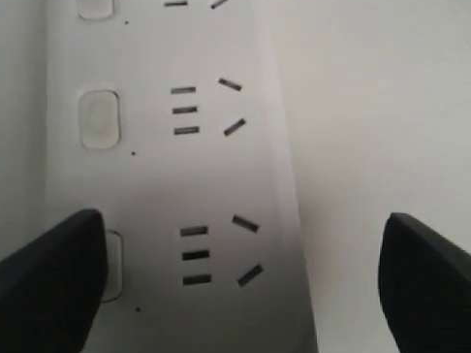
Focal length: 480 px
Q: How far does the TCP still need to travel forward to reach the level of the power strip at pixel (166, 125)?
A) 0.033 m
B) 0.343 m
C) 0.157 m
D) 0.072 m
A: A
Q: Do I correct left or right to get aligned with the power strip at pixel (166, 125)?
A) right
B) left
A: B
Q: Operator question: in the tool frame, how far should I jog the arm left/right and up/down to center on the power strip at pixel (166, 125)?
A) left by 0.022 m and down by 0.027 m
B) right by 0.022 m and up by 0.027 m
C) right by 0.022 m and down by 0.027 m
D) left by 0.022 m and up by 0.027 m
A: D
